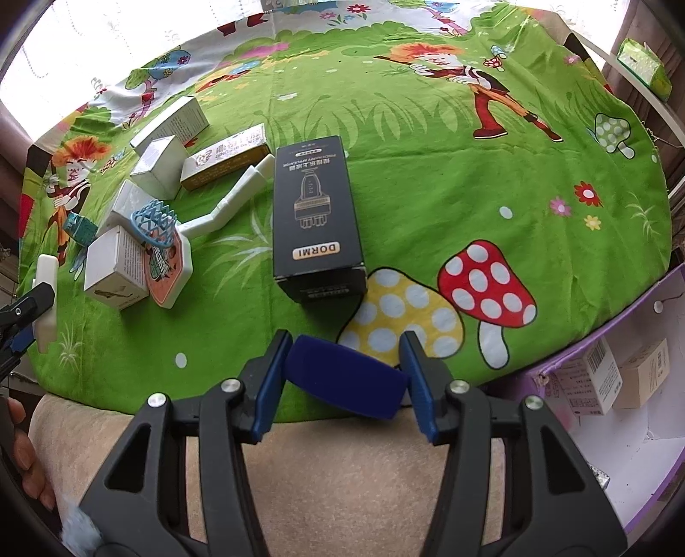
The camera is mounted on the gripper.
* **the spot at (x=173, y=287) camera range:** 13.5 centimetres.
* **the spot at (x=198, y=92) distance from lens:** 29.5 centimetres.
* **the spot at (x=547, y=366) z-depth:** 10.3 centimetres.
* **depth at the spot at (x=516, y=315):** 12.4 centimetres.
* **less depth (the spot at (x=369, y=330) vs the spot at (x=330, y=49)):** The spot at (x=369, y=330).
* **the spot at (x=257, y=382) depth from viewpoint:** 7.8 centimetres.
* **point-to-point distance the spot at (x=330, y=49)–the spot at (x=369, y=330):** 39.4 centimetres.
